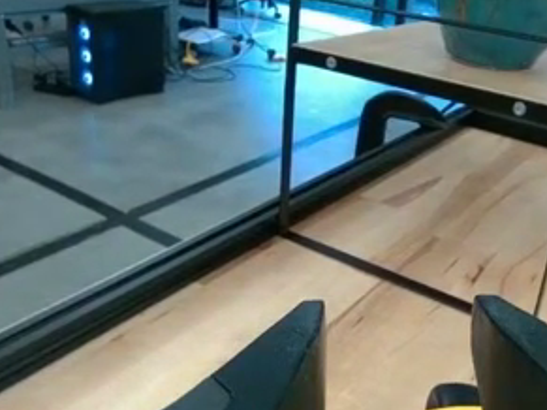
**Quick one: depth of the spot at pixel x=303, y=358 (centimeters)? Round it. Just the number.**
8

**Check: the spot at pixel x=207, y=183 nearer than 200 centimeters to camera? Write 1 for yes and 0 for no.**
0

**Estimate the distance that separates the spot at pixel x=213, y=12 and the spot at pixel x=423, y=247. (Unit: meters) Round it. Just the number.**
3.75

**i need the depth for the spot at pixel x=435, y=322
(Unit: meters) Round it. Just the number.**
0.38

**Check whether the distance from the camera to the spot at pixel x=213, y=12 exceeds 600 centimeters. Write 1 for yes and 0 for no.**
0

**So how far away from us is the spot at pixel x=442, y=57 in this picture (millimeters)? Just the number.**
402

